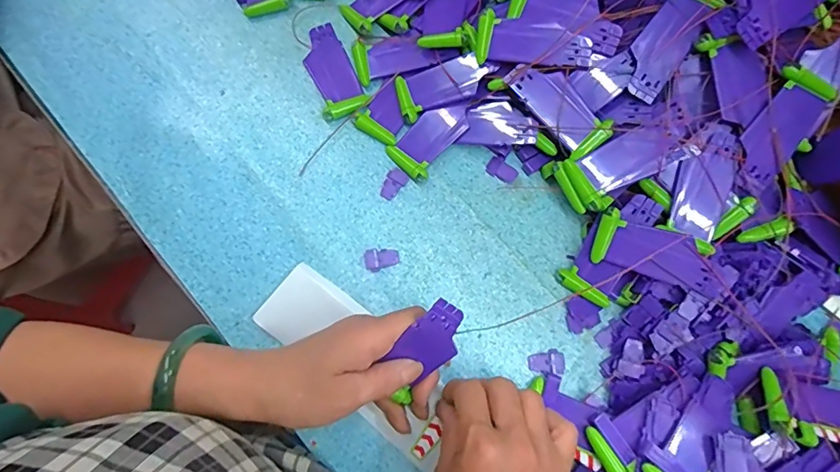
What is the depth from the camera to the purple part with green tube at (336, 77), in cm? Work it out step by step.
Edges: (310, 30), (352, 114)
True span parallel to the image plane ≈ 8.3 cm
Span in the image = sqrt((352 - 310)^2 + (114 - 30)^2) = 94 px
Focal length ≈ 480 px
Depth = focal length * true span / span in the image = 480 * 8.3 / 94 = 42.4 cm
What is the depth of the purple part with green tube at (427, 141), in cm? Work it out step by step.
Edges: (398, 167), (466, 103)
True span parallel to the image plane ≈ 7.8 cm
Span in the image = sqrt((466 - 398)^2 + (167 - 103)^2) = 93 px
Depth = focal length * true span / span in the image = 480 * 7.8 / 93 = 40.3 cm
